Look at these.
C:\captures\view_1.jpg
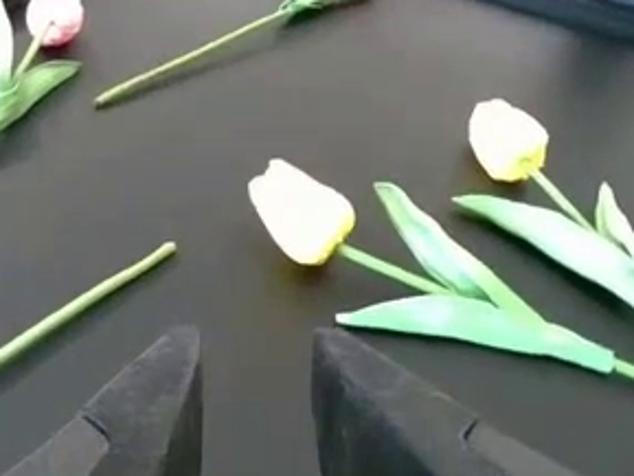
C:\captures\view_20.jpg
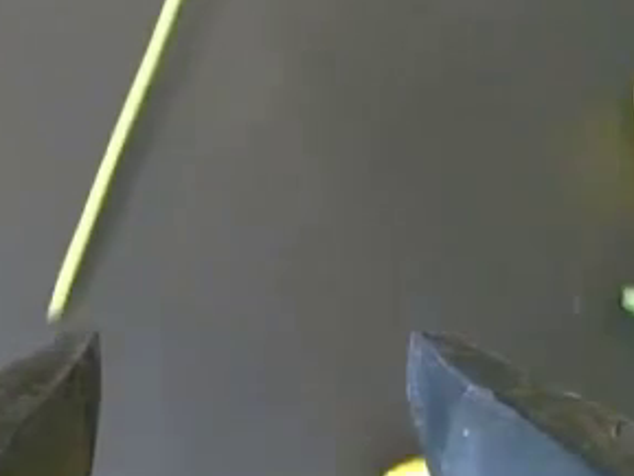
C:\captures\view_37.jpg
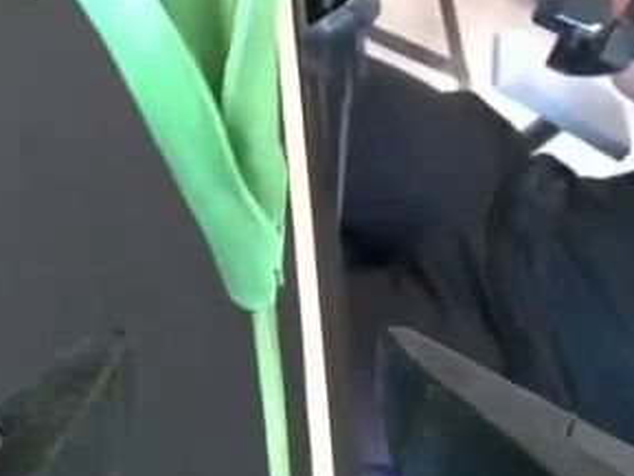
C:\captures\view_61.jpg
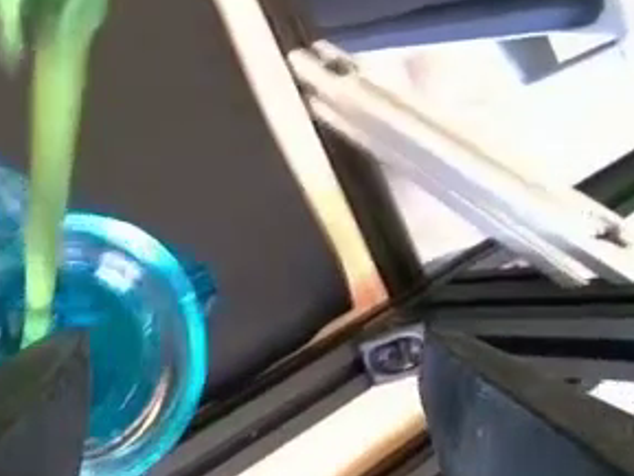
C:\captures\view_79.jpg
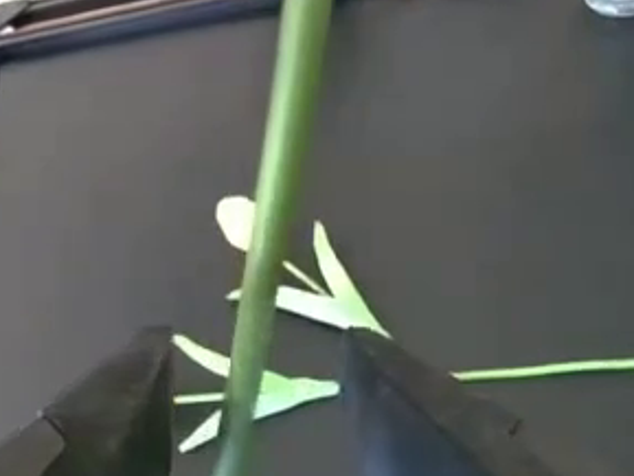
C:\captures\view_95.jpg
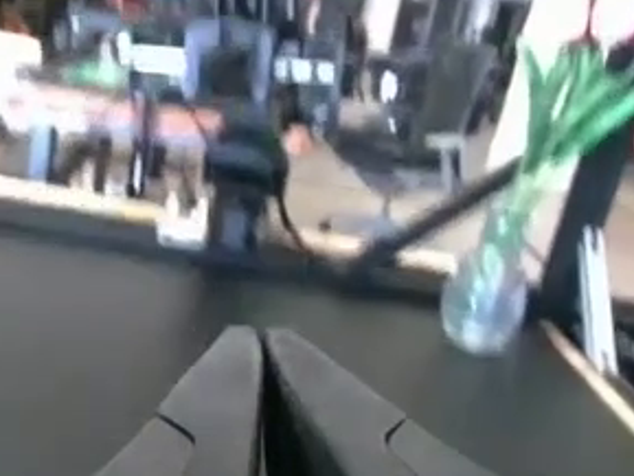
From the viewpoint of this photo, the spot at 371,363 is 625 millimetres away.
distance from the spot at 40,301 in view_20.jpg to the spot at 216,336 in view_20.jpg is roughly 58 millimetres
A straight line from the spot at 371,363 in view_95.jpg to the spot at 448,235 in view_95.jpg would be 274 millimetres long.
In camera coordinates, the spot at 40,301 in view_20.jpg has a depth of 219 millimetres.
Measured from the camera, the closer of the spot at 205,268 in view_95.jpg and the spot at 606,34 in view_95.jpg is the spot at 606,34 in view_95.jpg.
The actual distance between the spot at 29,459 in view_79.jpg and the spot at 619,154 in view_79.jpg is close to 523 millimetres.
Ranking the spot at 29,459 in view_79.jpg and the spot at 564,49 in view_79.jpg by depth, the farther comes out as the spot at 564,49 in view_79.jpg.
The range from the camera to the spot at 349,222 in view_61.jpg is 282 millimetres.
